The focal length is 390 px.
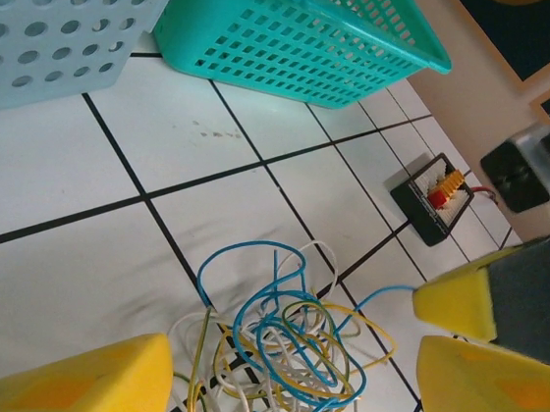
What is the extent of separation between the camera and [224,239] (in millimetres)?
230

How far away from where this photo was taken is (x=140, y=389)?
0.077 meters

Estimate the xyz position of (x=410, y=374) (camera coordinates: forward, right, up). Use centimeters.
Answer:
(26.5, 9.5, -11.8)

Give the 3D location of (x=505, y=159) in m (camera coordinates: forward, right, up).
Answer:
(0.222, 0.135, 0.027)

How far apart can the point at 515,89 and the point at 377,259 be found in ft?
1.400

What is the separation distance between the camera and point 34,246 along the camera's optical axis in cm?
16.8

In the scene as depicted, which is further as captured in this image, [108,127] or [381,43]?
[381,43]

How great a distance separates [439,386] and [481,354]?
0.037 ft

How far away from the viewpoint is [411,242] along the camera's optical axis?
1.165 ft

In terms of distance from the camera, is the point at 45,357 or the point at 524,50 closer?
the point at 45,357

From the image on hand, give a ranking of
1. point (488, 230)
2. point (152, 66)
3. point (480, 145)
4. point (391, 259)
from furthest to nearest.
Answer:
point (480, 145)
point (488, 230)
point (391, 259)
point (152, 66)

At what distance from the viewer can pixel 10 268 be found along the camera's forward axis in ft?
0.521

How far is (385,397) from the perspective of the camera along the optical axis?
0.242m

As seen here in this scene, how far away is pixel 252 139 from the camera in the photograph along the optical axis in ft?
0.959

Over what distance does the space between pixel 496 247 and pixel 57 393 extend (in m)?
0.513

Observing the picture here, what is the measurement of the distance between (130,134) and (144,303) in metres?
0.100

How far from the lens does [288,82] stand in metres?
0.315

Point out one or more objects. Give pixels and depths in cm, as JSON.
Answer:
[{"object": "small black box", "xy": [429, 199], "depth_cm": 38.4}]
